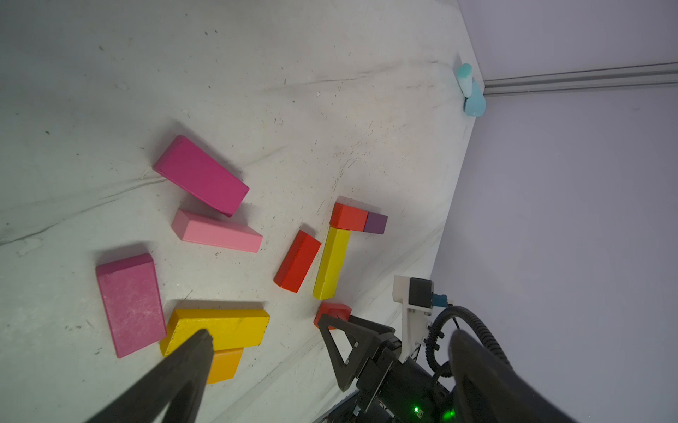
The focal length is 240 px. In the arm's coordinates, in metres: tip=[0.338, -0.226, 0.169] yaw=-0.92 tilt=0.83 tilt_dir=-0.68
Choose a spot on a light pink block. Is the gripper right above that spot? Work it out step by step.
Light pink block: pixel (198, 230)
Spot straight below the gripper: (213, 246)
Offset right in the picture ≈ -0.008 m
Offset up in the picture ≈ 0.015 m
Picture right, in the arm's axes = (cos(yaw), sin(yaw)) = (cos(-0.92), sin(-0.92)) = (0.606, -0.796)
Picture up, in the arm's axes = (-sin(yaw), cos(yaw)) = (0.796, 0.606)
Move = offset right × picture right + offset up × picture up = -0.008 × (0.606, -0.796) + 0.015 × (0.796, 0.606) = (0.007, 0.015) m
New position = tip + move = (0.338, -0.226) + (0.007, 0.015) = (0.345, -0.211) m
Length of the move = √(0.007² + 0.015²) = 0.017 m
Lined up (within 0.02 m)? 0.017 < 0.02, so yes
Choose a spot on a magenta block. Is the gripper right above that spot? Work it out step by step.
Magenta block: pixel (128, 281)
Spot straight below the gripper: (213, 246)
Offset right in the picture ≈ -0.050 m
Offset up in the picture ≈ -0.011 m
Picture right, in the arm's axes = (cos(yaw), sin(yaw)) = (cos(-0.92), sin(-0.92)) = (0.606, -0.796)
Picture up, in the arm's axes = (-sin(yaw), cos(yaw)) = (0.796, 0.606)
Move = offset right × picture right + offset up × picture up = -0.050 × (0.606, -0.796) + (-0.011) × (0.796, 0.606) = (-0.039, 0.033) m
New position = tip + move = (0.338, -0.226) + (-0.039, 0.033) = (0.299, -0.193) m
Length of the move = √((-0.039)² + 0.033²) = 0.051 m
Lined up (within 0.02 m)? 0.051 ≥ 0.02, so no
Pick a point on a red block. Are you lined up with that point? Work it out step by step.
Red block: pixel (297, 262)
Spot straight below the gripper: (213, 246)
Offset right in the picture ≈ 0.087 m
Offset up in the picture ≈ -0.052 m
Picture right, in the arm's axes = (cos(yaw), sin(yaw)) = (cos(-0.92), sin(-0.92)) = (0.606, -0.796)
Picture up, in the arm's axes = (-sin(yaw), cos(yaw)) = (0.796, 0.606)
Move = offset right × picture right + offset up × picture up = 0.087 × (0.606, -0.796) + (-0.052) × (0.796, 0.606) = (0.011, -0.101) m
New position = tip + move = (0.338, -0.226) + (0.011, -0.101) = (0.349, -0.327) m
Length of the move = √(0.011² + (-0.101)²) = 0.102 m
Lined up (within 0.02 m)? 0.102 ≥ 0.02, so no
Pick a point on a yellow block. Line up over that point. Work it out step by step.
Yellow block: pixel (337, 237)
Spot straight below the gripper: (213, 246)
Offset right in the picture ≈ 0.152 m
Offset up in the picture ≈ -0.045 m (as if seen from straight overhead; perspective puts the point's pixel above the landing spot)
Picture right, in the arm's axes = (cos(yaw), sin(yaw)) = (cos(-0.92), sin(-0.92)) = (0.606, -0.796)
Picture up, in the arm's axes = (-sin(yaw), cos(yaw)) = (0.796, 0.606)
Move = offset right × picture right + offset up × picture up = 0.152 × (0.606, -0.796) + (-0.045) × (0.796, 0.606) = (0.056, -0.148) m
New position = tip + move = (0.338, -0.226) + (0.056, -0.148) = (0.394, -0.374) m
Length of the move = √(0.056² + (-0.148)²) = 0.158 m
Already lined up (within 0.02 m)? 0.158 ≥ 0.02, so no
